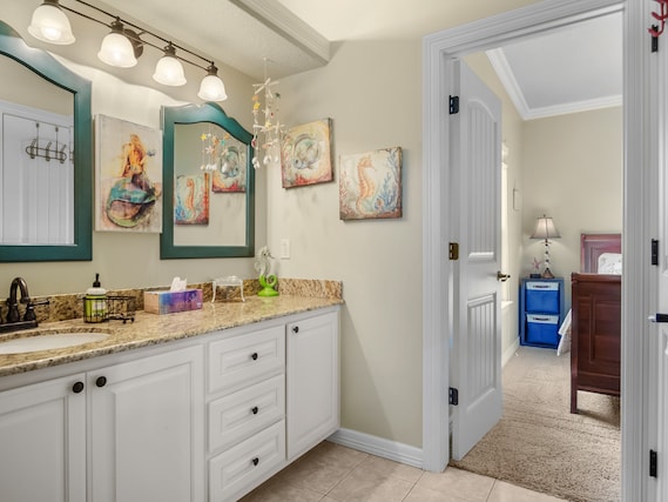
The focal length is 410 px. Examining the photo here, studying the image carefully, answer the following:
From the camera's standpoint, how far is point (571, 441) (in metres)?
2.54

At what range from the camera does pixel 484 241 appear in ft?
8.44

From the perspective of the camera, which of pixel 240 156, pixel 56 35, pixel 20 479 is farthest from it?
pixel 240 156

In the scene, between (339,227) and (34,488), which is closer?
(34,488)

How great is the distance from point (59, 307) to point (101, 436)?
675mm

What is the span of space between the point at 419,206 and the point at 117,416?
1.64 metres

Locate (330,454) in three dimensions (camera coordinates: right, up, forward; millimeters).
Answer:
(-22, -1143, 2309)

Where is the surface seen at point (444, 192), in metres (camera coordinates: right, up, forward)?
(0.57, 0.30, 2.15)

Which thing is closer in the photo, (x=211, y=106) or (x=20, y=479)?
(x=20, y=479)

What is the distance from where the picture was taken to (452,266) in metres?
2.22

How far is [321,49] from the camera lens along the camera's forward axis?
2.38 meters

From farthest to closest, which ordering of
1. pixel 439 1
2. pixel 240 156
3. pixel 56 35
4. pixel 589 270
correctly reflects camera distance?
pixel 589 270 > pixel 240 156 > pixel 439 1 > pixel 56 35

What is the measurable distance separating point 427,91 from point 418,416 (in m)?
1.70

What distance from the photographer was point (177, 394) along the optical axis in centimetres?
144

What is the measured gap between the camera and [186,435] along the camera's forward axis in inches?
58.0

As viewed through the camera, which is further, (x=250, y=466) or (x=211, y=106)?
(x=211, y=106)

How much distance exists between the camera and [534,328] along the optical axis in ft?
16.1

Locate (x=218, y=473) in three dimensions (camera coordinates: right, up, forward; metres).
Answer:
(-0.45, -0.87, 1.60)

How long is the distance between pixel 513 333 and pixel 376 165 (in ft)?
11.0

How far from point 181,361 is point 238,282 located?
2.82ft

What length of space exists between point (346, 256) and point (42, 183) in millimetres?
1510

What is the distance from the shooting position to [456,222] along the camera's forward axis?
223cm

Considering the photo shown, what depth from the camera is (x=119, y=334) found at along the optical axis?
1402 millimetres
